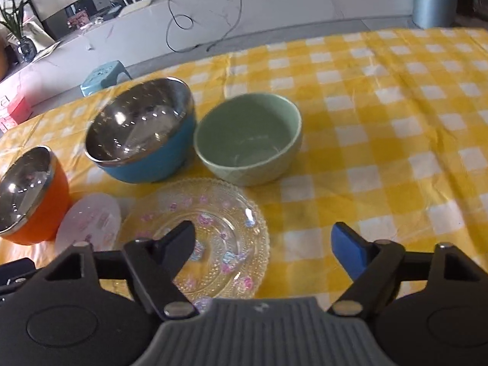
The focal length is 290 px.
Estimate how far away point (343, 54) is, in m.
0.40
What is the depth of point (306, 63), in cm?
39.2
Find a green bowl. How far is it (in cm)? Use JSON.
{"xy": [248, 139], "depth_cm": 28.7}
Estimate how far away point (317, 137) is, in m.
0.30
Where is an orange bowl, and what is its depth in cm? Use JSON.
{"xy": [39, 200], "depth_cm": 22.2}
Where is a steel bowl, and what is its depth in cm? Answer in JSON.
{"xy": [133, 123], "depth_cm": 29.9}
